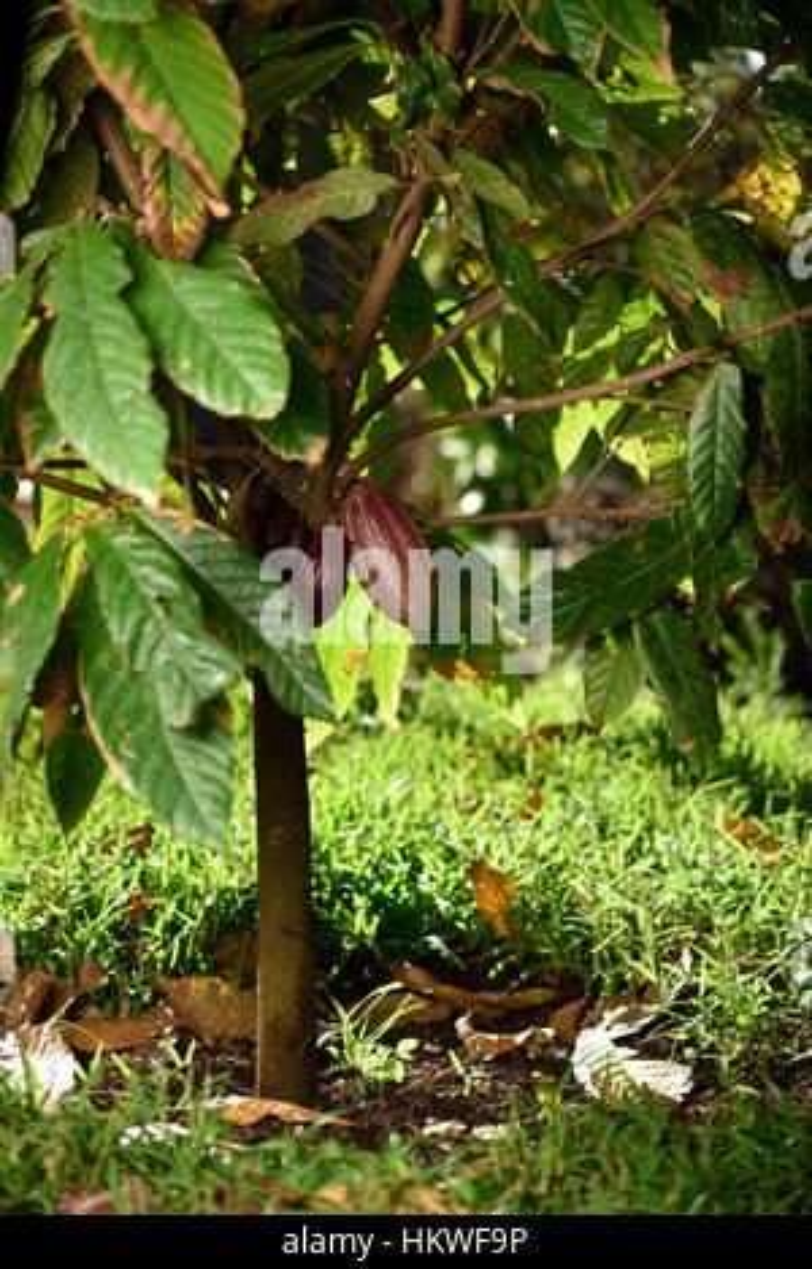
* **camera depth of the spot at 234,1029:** 2.59 m
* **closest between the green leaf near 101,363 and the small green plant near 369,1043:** the green leaf
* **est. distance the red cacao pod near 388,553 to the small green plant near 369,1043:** 0.61 m
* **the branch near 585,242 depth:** 2.28 m
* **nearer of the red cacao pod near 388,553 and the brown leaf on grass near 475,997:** the red cacao pod
